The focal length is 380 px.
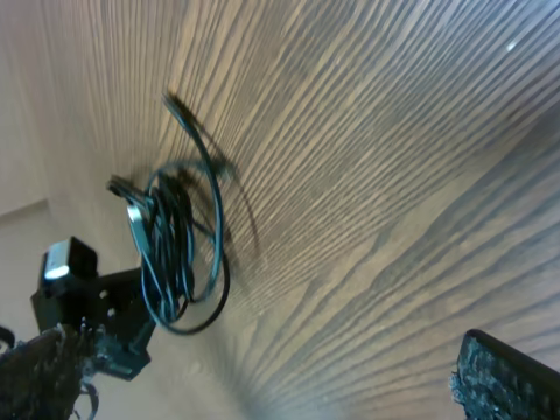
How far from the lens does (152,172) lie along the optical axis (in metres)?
0.353

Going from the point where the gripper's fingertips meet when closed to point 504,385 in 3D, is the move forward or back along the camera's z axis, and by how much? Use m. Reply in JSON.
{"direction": "back", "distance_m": 0.017}

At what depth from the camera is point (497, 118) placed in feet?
0.397

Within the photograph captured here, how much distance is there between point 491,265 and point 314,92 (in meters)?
0.102

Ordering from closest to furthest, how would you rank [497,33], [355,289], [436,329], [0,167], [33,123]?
[497,33], [436,329], [355,289], [33,123], [0,167]

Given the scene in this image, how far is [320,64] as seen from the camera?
0.531ft

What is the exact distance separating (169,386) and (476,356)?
84.2cm

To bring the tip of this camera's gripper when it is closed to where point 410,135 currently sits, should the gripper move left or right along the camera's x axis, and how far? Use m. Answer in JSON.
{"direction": "right", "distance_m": 0.051}

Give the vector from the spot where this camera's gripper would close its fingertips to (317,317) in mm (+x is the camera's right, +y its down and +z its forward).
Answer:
(26, 37, 157)

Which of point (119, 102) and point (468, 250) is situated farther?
point (119, 102)

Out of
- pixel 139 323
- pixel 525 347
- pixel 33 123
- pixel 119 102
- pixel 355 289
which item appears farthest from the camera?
pixel 33 123

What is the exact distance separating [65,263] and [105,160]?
14.5 centimetres

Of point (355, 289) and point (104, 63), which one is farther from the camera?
point (104, 63)

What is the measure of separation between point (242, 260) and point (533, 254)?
203 mm

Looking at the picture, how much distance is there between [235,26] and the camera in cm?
18.8

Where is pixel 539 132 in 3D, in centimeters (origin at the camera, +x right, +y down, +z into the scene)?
(7.9, -2.4, 11.4)

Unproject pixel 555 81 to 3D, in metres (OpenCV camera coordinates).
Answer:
(0.078, -0.036, 0.106)

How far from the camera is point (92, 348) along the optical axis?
0.946 feet

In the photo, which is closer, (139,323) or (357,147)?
(357,147)

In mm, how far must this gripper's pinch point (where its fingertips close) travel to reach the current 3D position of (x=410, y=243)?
97

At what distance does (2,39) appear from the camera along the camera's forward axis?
54.6 centimetres

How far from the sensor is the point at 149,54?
0.261 meters

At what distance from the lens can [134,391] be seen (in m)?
0.917

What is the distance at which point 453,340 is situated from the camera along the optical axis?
0.176 m

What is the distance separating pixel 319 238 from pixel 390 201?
2.27 inches

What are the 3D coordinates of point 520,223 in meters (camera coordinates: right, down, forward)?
(0.083, 0.005, 0.130)
